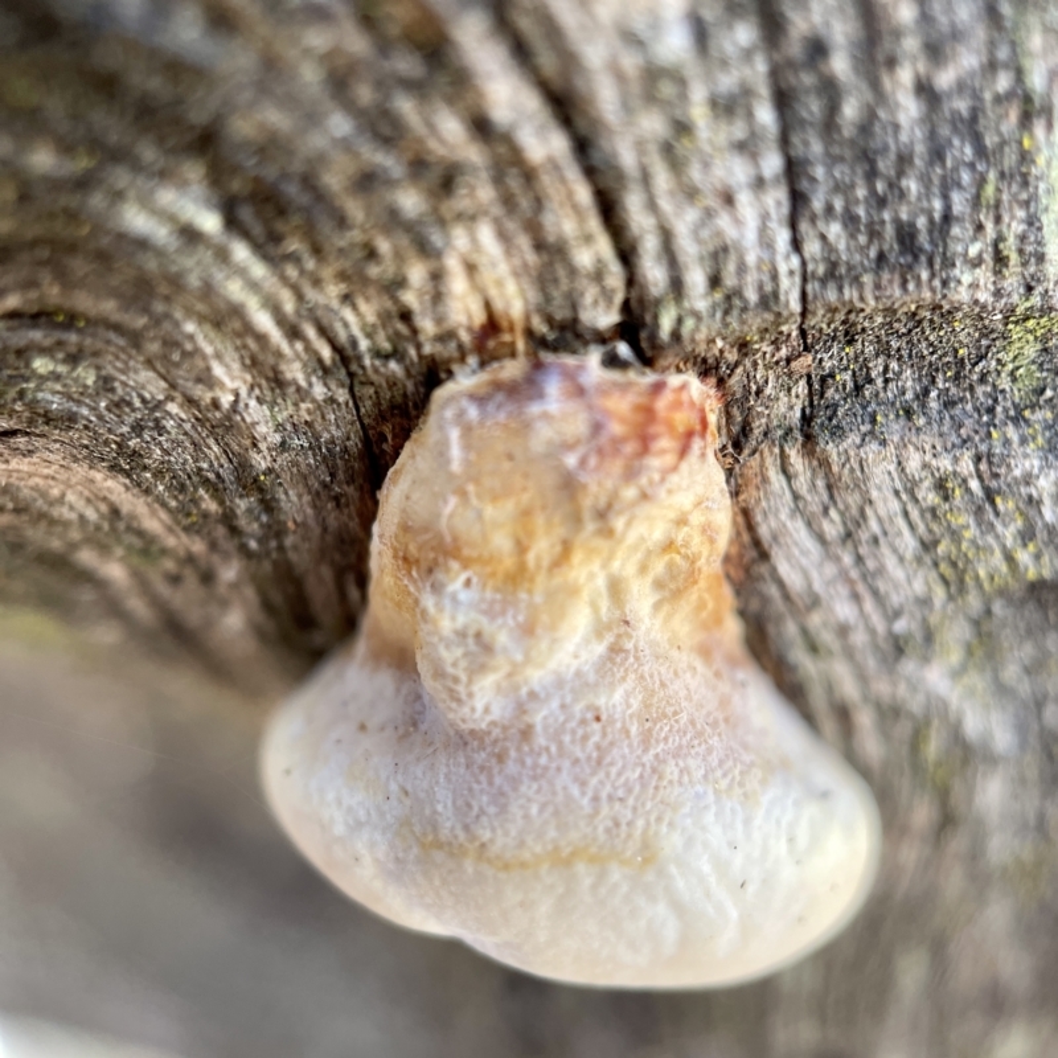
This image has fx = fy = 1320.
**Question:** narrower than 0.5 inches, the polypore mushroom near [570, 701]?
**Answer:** No.

